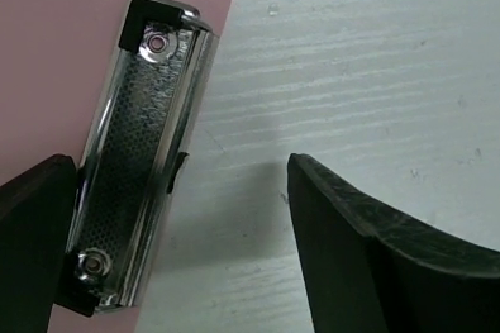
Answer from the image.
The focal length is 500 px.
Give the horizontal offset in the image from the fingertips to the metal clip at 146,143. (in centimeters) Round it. left 1 centimeter
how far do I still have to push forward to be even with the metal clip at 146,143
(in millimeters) 7 millimeters
